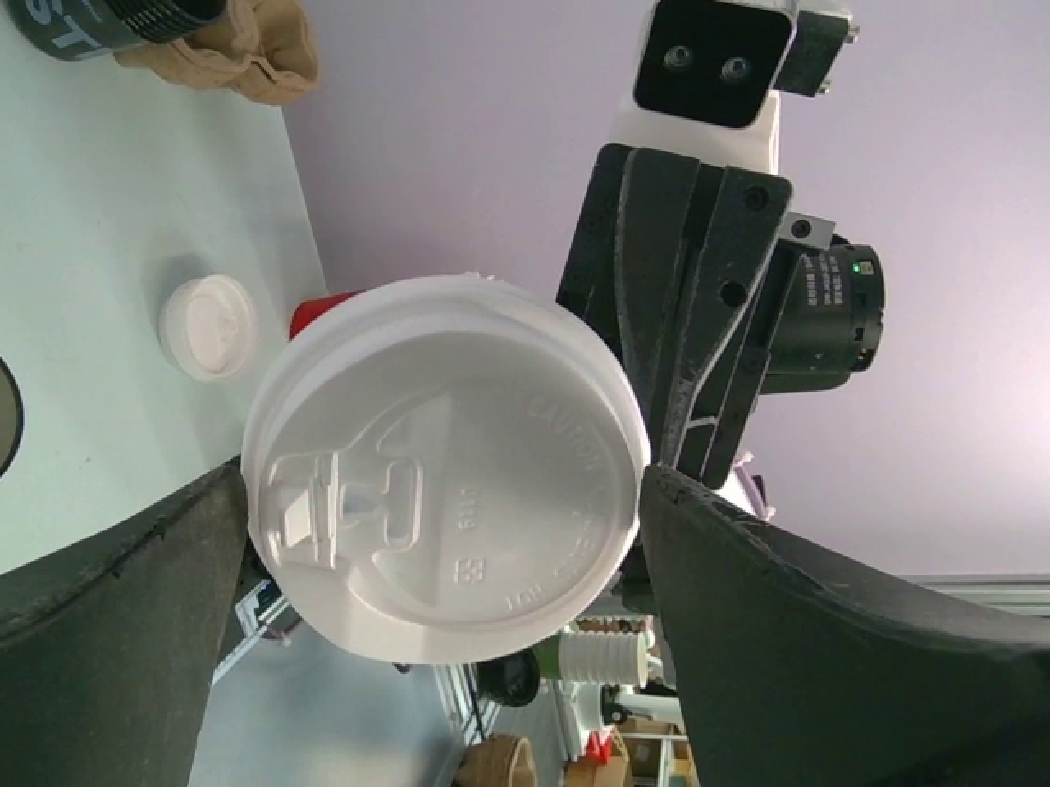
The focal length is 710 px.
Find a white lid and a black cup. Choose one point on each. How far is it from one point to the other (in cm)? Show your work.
White lid: pixel (447, 443), depth ≈ 14.0 cm
Black cup: pixel (64, 31), depth ≈ 48.2 cm
Gap across the image ≈ 37.2 cm
Depth gap = 48.2 - 14.0 = 34.2 cm
Total distance = sqrt(gap across the image^2 + depth gap^2) = sqrt(37.2^2 + 34.2^2) = 50.5 cm
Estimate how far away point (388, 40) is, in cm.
80.5
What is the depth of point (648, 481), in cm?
14.1
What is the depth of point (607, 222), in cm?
22.9
